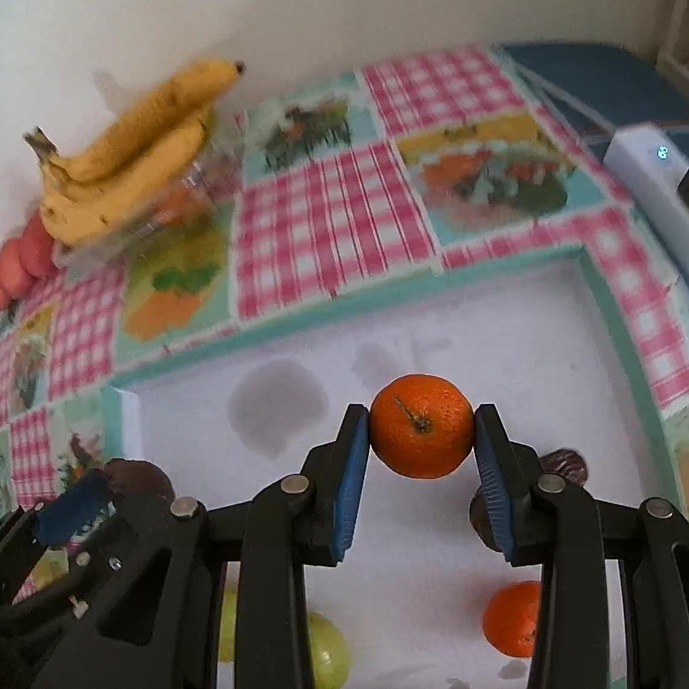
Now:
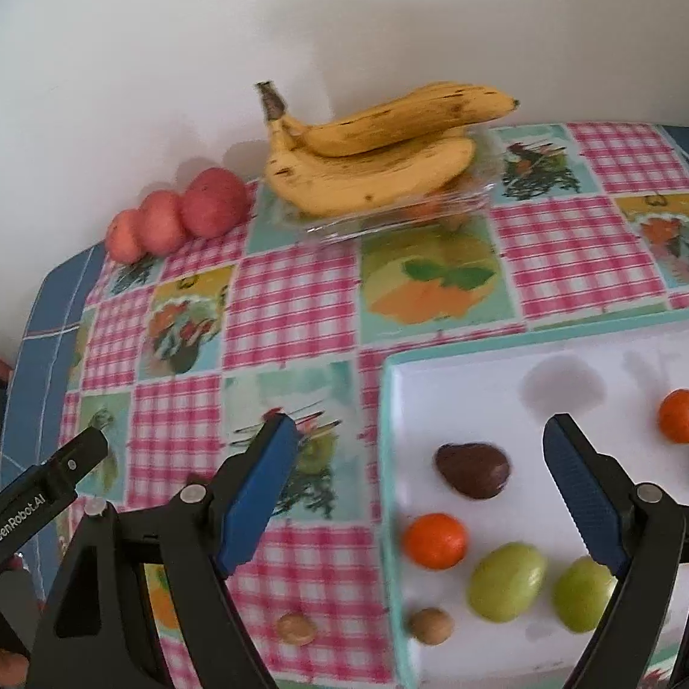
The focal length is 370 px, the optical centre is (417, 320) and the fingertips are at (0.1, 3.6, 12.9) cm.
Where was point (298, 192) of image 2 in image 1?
[60, 228]
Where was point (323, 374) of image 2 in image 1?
[97, 399]
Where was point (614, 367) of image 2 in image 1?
[341, 369]
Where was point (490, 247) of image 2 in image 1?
[226, 237]
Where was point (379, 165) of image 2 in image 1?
[119, 181]
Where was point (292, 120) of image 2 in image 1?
[56, 158]
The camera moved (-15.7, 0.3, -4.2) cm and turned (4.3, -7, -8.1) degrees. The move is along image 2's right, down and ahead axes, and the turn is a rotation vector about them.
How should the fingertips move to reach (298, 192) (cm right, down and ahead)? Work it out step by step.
Same point in image 1: (60, 228)
Lens distortion: too large to triangulate
Depth by eye ~ 26.1 cm
Right of the camera ~ -9.1 cm
Down from the camera ~ -9.8 cm
Offset = (right, down, depth) - fingertips = (-9.1, -9.8, 26.1) - (0.1, 3.6, 12.9) = (-9.2, -13.4, 13.2) cm
Would the fingertips close on that exact spot? no
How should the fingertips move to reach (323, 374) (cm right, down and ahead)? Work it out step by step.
Same point in image 1: (97, 399)
Lens distortion: too large to triangulate
Depth by eye ~ 26.4 cm
Right of the camera ~ -6.9 cm
Down from the camera ~ 4.0 cm
Offset = (right, down, depth) - fingertips = (-6.9, 4.0, 26.4) - (0.1, 3.6, 12.9) = (-7.0, 0.4, 13.5) cm
Would the fingertips close on that exact spot? no
